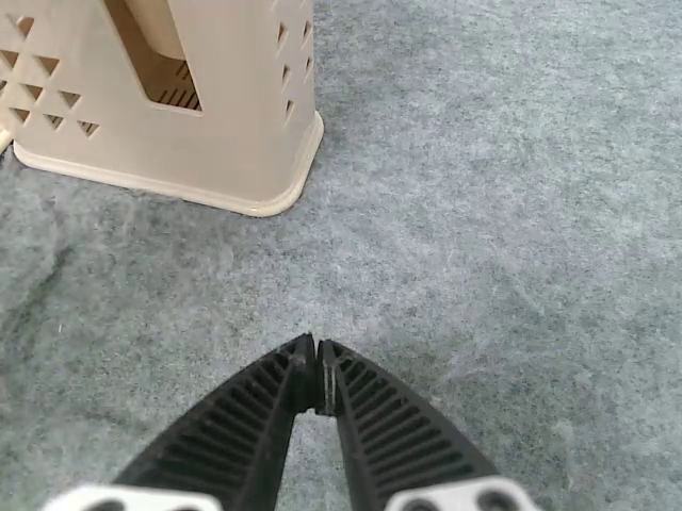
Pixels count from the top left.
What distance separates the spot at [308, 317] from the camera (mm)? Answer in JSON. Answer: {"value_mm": 188}
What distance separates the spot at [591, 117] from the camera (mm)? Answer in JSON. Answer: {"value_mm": 244}
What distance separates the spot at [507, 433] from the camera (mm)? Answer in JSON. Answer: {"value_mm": 168}
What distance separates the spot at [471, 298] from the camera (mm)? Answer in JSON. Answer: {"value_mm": 193}
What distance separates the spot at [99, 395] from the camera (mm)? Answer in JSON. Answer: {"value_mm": 172}
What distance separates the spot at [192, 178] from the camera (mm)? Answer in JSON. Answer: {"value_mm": 203}
